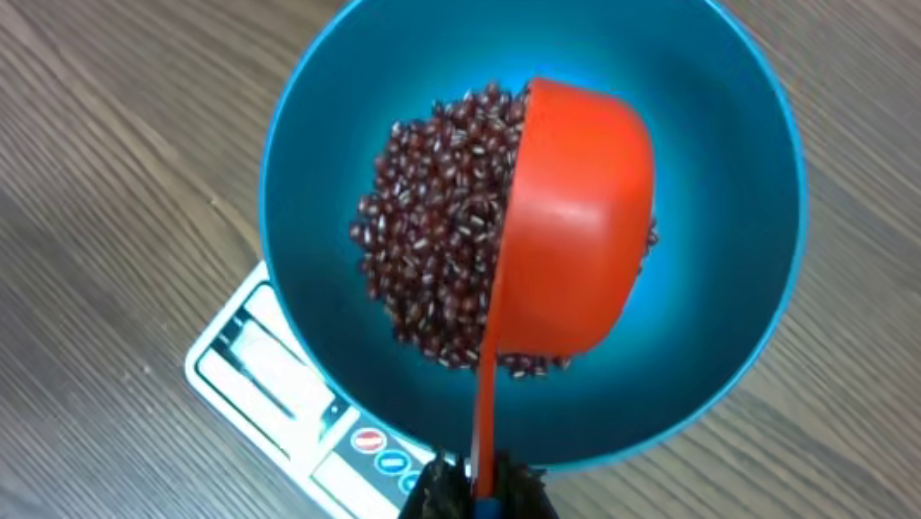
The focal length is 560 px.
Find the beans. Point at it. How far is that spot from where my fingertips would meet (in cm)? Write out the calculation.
Where the fingertips would meet: at (494, 492), depth ≈ 9.5 cm
Beans: at (428, 263), depth ≈ 21.2 cm
Ahead = object depth − fingertip depth = 21.2 − 9.5 = 11.7 cm
Right of the fingertips ≈ -2.5 cm
Down from the fingertips ≈ -4.4 cm
Distance = √(ahead² + right² + down²) = √(11.7² + (-2.5)² + (-4.4)²) = 12.7 cm
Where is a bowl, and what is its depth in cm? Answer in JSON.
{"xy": [717, 136], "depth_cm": 19.9}
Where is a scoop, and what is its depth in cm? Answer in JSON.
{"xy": [578, 205], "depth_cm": 10.3}
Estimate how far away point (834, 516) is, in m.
0.261
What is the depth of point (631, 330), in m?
0.223
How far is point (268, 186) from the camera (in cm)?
17.2
